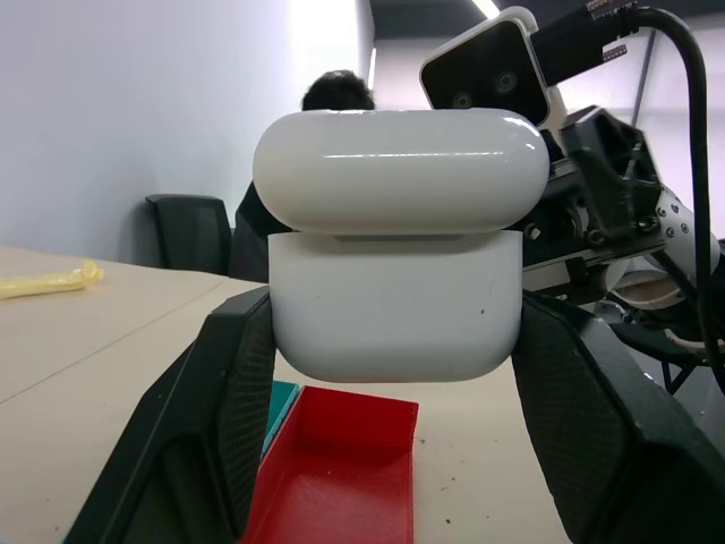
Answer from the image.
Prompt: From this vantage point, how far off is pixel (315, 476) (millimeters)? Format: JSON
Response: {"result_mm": 256}

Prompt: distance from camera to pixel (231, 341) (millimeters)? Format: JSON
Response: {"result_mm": 73}

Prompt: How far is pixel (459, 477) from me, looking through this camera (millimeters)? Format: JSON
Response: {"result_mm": 273}

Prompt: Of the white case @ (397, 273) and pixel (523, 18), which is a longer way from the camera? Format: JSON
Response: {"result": "pixel (523, 18)"}

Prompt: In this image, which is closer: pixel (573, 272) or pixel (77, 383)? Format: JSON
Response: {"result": "pixel (573, 272)"}

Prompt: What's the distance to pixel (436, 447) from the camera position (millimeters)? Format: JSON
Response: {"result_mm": 303}

